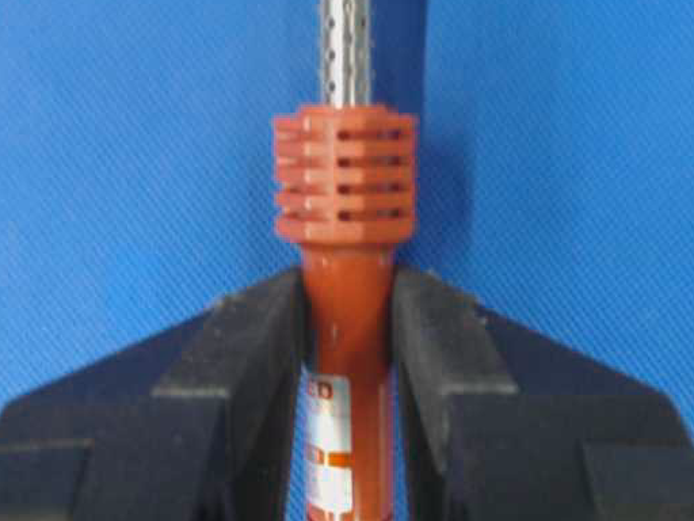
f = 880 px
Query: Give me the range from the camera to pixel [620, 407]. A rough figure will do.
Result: 0.08 metres.
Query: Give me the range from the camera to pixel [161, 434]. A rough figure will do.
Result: 0.08 metres.
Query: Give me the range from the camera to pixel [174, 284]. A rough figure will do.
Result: 0.17 metres.
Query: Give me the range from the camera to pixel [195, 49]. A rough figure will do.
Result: 0.16 metres.
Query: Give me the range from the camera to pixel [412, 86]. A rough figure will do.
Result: 0.16 metres.
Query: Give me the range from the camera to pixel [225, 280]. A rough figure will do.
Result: 0.17 metres.
